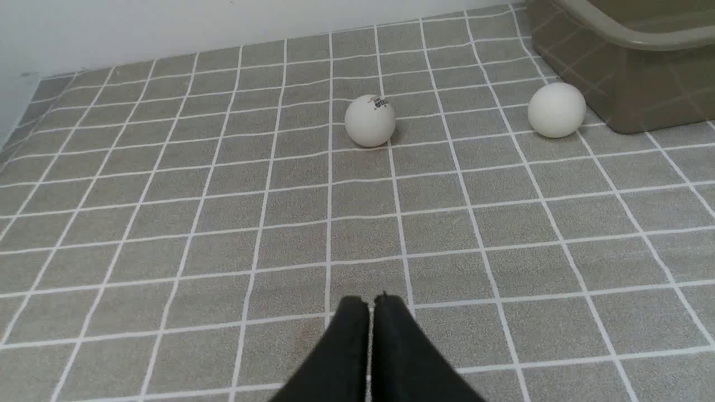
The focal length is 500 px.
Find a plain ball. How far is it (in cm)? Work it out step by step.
Position in the image: (557, 104)
Edge pixels: (557, 82), (557, 137)
Apparent size = 137 - 82 = 55 px
True size: about 4.0 cm
Depth = focal length * true size / apparent size = 500 * 4.0 / 55 = 36.4 cm
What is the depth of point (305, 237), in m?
0.324
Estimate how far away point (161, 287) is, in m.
0.306
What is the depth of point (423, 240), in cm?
31.2
